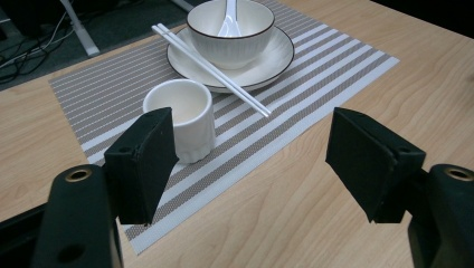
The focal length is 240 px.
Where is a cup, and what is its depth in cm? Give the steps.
Pixel: (181, 94)
Edges: (164, 83), (210, 151)
Span in pixels = sqrt((210 - 164)^2 + (151 - 83)^2) = 82 px
Real span: about 8.4 cm
Depth = focal length * real span / span in pixels = 240 * 8.4 / 82 = 24.6 cm
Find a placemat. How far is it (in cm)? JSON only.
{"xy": [338, 64], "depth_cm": 37.6}
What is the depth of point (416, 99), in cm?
32.6
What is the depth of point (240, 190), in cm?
24.5
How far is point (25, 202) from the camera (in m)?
0.237
